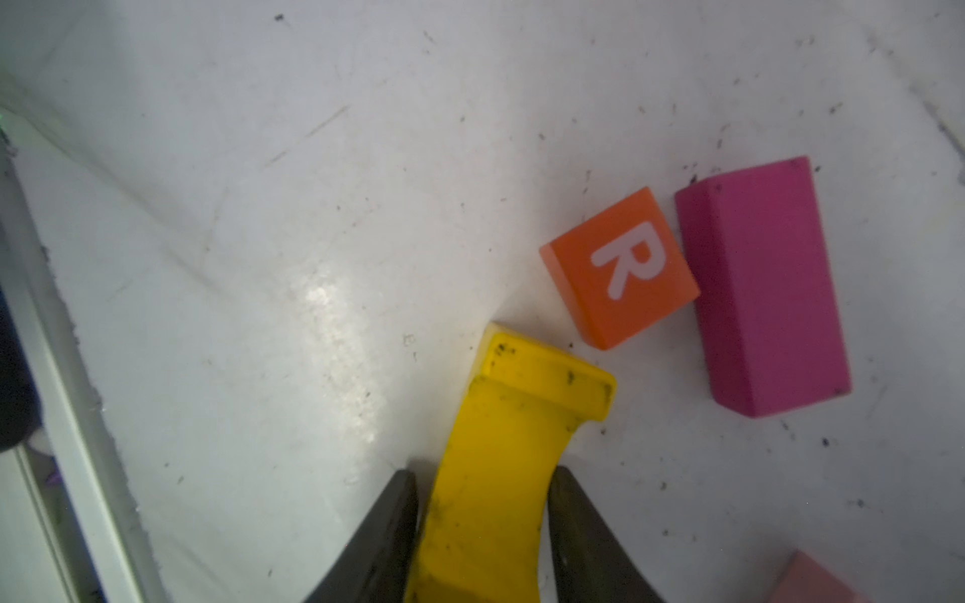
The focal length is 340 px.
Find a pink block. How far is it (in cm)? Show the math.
Position in the image: (769, 321)
Edges: (740, 171), (786, 410)
Size in the image = sqrt((786 - 740)**2 + (410 - 171)**2) = 243 px
True size ~ 5.9 cm
Distance from the camera = focal length * true size / size in the image = 340 * 5.9 / 243 = 8.3 cm
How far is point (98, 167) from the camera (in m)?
0.095
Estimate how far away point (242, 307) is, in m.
0.097
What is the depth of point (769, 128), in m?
0.102
